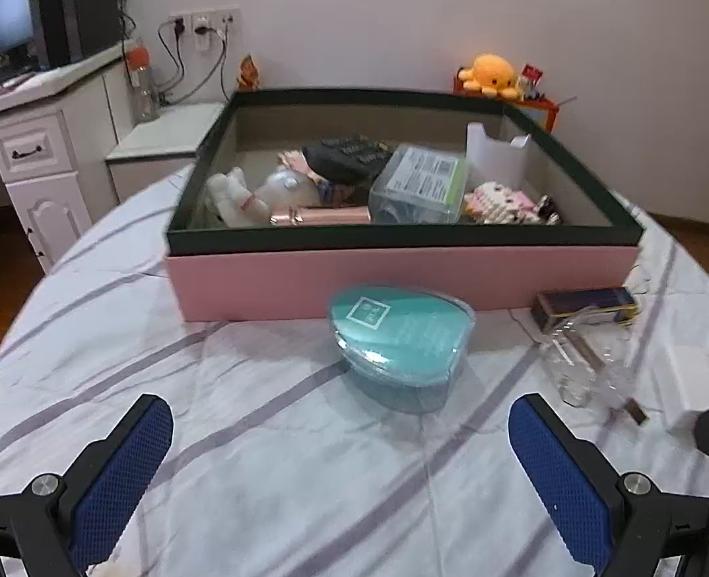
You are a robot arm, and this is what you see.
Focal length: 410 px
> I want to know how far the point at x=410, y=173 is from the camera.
Estimated at 275 millimetres.
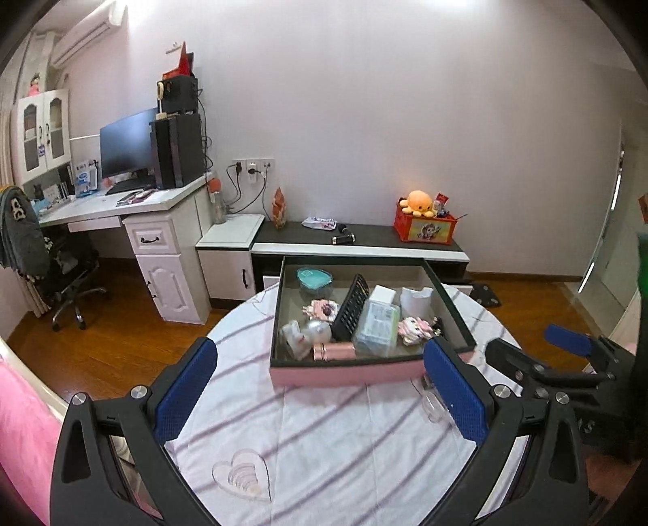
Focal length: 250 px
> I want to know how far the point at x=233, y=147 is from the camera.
Estimated at 1271 millimetres.
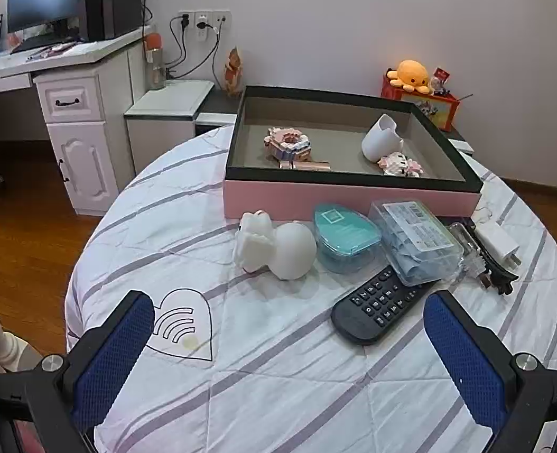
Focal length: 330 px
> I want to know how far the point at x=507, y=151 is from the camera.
Estimated at 1602 millimetres.
